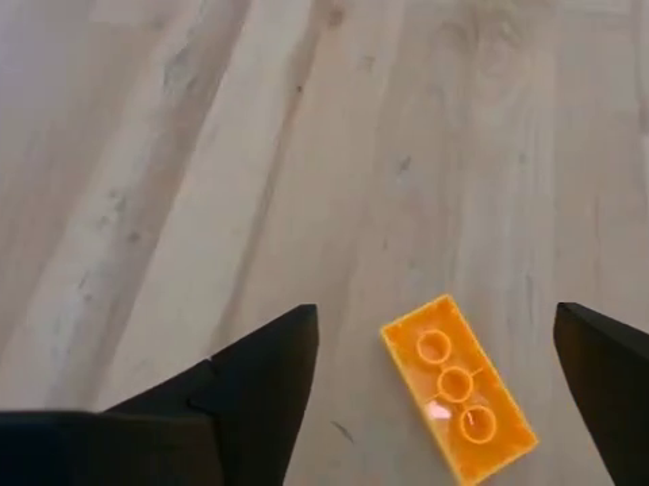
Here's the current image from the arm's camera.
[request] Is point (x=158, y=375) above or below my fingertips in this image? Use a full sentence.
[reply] In the image, point (x=158, y=375) is below the fingertips.
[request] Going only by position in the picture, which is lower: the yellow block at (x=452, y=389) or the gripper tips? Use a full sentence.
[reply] In the picture, the yellow block at (x=452, y=389) appears lower than the gripper tips.
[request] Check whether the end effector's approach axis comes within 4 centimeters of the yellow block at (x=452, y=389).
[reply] No
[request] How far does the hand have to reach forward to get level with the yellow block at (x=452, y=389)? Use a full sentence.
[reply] Along the gripper's pointing direction, the yellow block at (x=452, y=389) lies ahead of the fingertips by 4.1 centimeters.
